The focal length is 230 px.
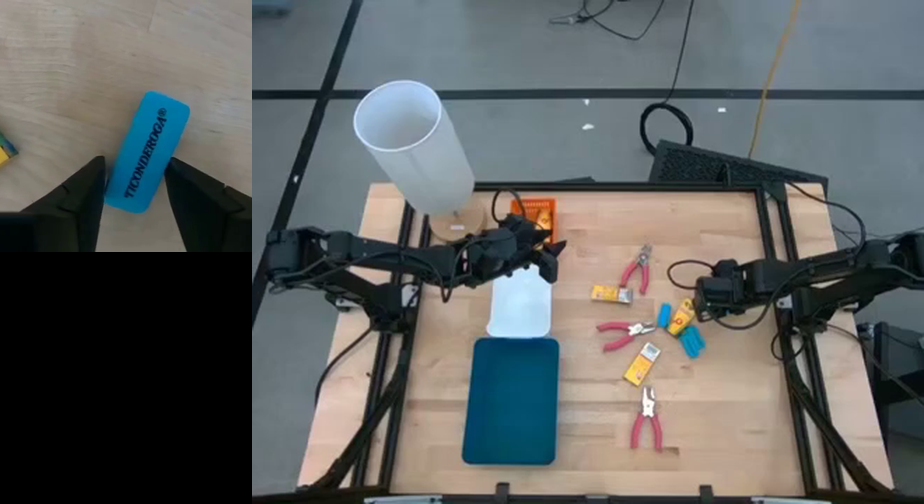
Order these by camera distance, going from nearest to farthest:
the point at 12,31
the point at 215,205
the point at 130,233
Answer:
1. the point at 215,205
2. the point at 12,31
3. the point at 130,233

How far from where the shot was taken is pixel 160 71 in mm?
97

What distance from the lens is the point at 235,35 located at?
9.9 cm

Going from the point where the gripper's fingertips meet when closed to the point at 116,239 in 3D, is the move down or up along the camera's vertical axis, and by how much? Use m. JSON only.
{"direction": "down", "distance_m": 0.036}

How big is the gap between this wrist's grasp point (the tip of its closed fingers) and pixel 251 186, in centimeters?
5.9

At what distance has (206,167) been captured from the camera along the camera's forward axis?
10.8 cm

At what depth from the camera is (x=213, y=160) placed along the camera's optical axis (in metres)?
0.108

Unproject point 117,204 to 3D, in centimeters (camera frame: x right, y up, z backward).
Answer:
(-0.4, -3.3, -9.5)

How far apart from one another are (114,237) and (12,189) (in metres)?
0.052

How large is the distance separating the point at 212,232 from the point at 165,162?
3.3 cm

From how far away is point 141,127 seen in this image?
91 mm

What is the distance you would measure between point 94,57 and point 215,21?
53 millimetres

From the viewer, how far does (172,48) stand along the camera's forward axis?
0.315ft

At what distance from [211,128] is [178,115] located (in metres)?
0.022

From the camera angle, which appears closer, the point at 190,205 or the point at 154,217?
the point at 190,205

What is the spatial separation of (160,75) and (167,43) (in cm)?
1.3

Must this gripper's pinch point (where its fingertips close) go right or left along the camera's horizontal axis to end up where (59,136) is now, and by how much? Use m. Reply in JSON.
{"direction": "left", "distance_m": 0.033}

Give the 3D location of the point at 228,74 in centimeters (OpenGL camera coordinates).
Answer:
(4.5, 2.3, -10.2)

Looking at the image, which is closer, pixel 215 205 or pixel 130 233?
pixel 215 205

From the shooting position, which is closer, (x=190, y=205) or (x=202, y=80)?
(x=190, y=205)

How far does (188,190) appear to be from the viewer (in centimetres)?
8.1

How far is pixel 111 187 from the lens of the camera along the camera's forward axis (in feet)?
0.307

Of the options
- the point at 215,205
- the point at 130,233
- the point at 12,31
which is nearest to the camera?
the point at 215,205

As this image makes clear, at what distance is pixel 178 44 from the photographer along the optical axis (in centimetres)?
9.6

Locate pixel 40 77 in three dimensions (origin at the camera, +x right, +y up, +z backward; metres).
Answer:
(-0.035, 0.020, -0.090)

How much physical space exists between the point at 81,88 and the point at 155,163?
4.4 centimetres

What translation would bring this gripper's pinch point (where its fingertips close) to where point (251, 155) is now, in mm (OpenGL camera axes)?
(56, 5, -1)
